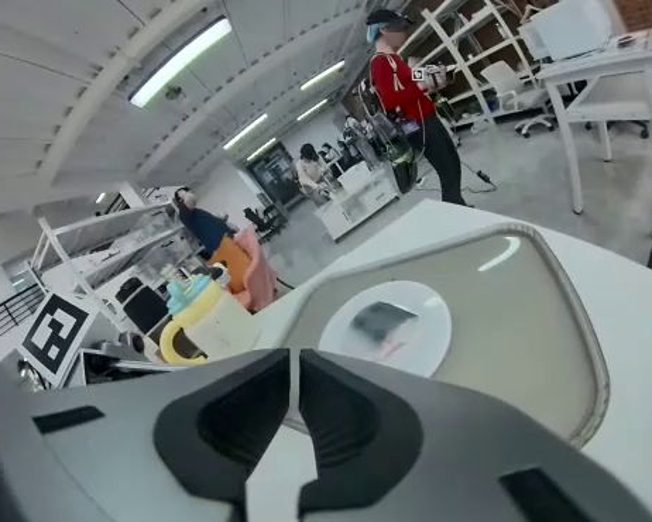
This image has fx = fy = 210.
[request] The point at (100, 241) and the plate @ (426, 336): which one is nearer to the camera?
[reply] the plate @ (426, 336)
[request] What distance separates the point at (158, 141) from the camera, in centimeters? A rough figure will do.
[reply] 243 centimeters
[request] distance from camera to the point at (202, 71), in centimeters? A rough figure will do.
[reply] 175 centimeters
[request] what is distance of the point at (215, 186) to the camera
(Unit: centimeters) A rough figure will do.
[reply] 396 centimeters
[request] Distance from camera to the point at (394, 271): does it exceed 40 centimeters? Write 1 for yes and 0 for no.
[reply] 0
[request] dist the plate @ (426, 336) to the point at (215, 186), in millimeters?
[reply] 4785 millimeters
